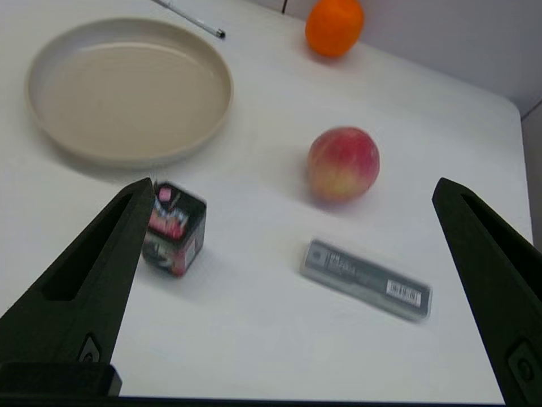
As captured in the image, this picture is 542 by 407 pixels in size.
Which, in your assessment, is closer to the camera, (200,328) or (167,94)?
(200,328)

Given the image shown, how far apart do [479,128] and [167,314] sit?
1.597 ft

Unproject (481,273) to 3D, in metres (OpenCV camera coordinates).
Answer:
(0.056, 0.019, 0.099)

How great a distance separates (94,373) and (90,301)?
2.1cm

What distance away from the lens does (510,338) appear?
0.087 m

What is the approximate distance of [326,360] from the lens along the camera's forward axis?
0.314m

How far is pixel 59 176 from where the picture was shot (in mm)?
354

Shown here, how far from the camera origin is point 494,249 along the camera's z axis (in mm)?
94

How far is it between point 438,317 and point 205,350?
22.6 cm

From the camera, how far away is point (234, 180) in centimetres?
39.6

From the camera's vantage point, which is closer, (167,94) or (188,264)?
(188,264)

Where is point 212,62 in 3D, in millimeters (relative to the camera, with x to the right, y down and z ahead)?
(-76, -179, 461)

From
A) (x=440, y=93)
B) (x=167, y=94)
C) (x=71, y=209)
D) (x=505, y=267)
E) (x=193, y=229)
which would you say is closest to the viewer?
(x=505, y=267)

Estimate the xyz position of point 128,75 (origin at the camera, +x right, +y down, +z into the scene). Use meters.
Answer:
(-0.175, -0.156, 0.438)

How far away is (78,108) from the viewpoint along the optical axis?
1.302 feet

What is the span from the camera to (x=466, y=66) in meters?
0.543

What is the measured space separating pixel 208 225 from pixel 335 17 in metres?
0.316

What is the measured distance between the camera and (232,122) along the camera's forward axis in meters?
0.439

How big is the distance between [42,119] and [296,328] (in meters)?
0.331

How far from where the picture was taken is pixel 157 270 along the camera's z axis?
1.067 feet

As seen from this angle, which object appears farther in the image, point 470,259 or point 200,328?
point 200,328

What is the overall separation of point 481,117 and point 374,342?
38.9cm

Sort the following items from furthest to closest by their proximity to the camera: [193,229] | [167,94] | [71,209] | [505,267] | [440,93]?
1. [440,93]
2. [167,94]
3. [71,209]
4. [193,229]
5. [505,267]
